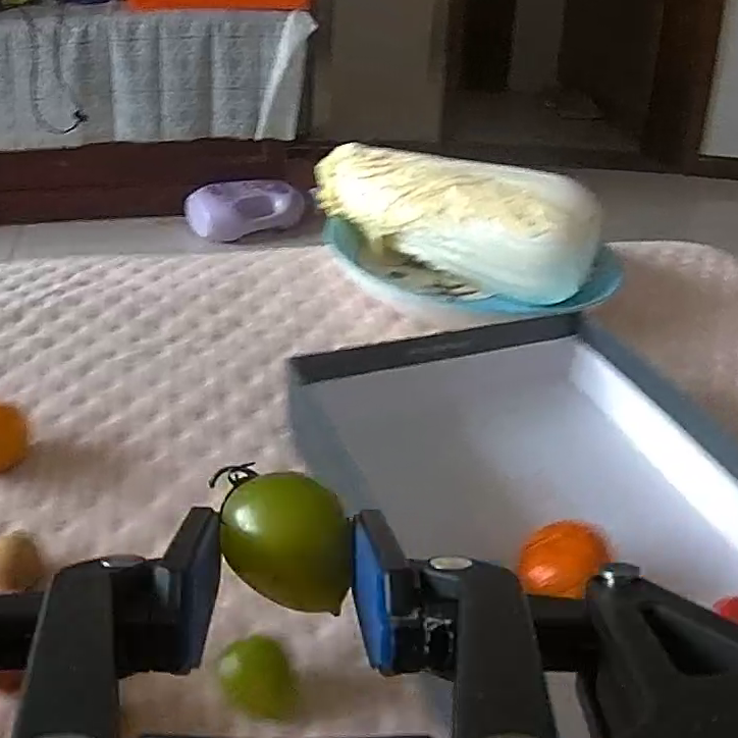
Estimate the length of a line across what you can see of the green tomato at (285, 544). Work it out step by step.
True span: about 2.7 cm
Opposite edges: (282, 606), (289, 472)
Span in pixels = sqrt((289 - 282)^2 + (606 - 472)^2) = 134 px
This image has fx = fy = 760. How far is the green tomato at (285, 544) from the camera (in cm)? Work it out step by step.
Distance from the camera = focal length * true span / span in pixels = 760 * 2.7 / 134 = 15.3 cm
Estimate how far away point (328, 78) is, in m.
2.059
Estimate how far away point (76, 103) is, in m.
1.619
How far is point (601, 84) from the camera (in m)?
2.991
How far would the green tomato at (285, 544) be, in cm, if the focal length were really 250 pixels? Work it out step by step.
Distance from the camera = focal length * true span / span in pixels = 250 * 2.7 / 134 = 5.0 cm
